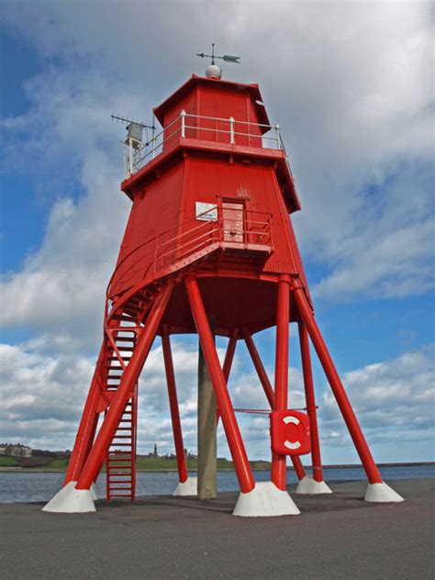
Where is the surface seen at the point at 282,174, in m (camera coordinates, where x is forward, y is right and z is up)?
(20.19, 2.36, 4.20)

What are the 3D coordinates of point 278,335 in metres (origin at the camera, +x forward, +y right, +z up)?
(15.93, 1.76, -1.31)

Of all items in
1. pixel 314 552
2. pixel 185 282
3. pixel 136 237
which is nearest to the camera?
pixel 314 552

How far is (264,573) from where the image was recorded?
7.22 meters

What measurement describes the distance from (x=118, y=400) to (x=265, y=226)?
7.34m

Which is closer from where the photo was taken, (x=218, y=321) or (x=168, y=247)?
(x=168, y=247)

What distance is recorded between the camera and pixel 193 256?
1576 centimetres

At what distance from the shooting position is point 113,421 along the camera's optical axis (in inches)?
581

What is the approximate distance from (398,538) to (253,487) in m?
4.43

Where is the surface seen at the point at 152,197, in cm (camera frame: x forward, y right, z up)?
(1978, -231, 330)

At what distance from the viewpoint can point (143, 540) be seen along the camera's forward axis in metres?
9.74

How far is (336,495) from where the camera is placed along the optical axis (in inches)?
794

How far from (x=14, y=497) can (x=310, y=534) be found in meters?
39.6

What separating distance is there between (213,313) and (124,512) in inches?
352

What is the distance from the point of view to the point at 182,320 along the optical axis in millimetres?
22266

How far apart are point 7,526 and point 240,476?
214 inches

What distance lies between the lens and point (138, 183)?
20625mm

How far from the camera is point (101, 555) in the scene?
27.7 ft

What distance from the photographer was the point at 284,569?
24.4 feet

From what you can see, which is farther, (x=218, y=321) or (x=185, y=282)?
(x=218, y=321)

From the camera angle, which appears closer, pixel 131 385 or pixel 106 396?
pixel 131 385

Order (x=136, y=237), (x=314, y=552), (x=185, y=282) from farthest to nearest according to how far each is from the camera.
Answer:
(x=136, y=237)
(x=185, y=282)
(x=314, y=552)

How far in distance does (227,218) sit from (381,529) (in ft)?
34.4
